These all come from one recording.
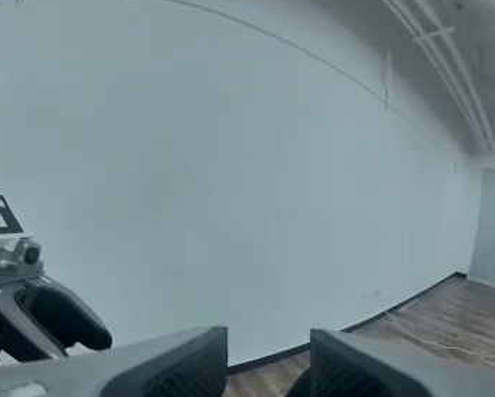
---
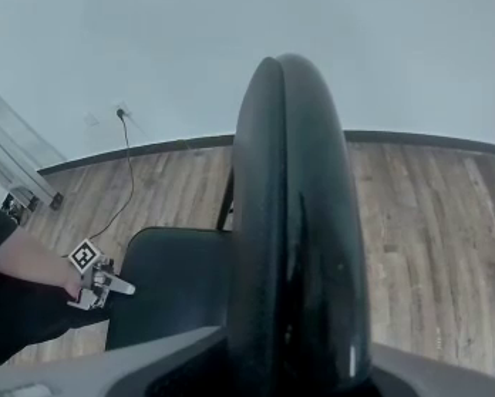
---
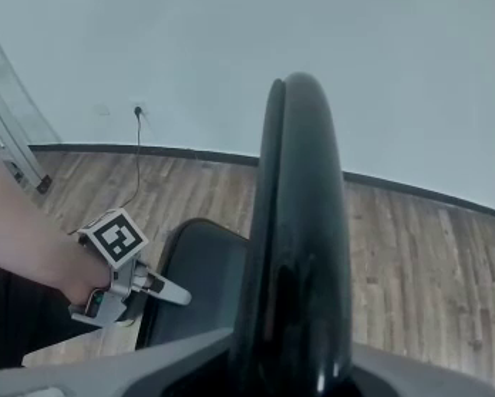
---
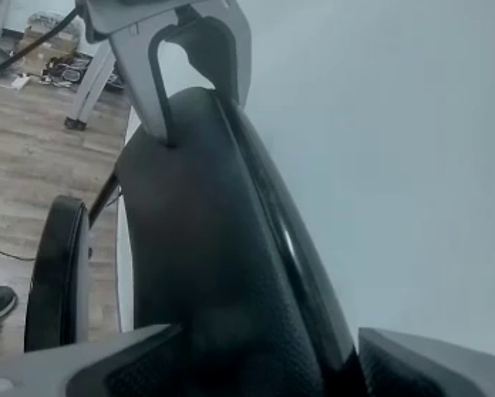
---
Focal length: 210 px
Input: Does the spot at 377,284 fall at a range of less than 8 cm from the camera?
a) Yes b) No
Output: b
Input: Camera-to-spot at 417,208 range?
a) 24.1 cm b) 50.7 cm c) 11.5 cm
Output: c
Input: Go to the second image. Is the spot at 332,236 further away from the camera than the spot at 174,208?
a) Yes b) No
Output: b
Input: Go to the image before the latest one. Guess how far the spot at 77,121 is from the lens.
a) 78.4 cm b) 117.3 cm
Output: b
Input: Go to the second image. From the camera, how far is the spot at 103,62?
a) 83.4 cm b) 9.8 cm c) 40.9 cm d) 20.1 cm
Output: a
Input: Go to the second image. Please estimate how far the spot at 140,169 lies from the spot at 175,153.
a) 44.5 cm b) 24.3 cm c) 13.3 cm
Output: b
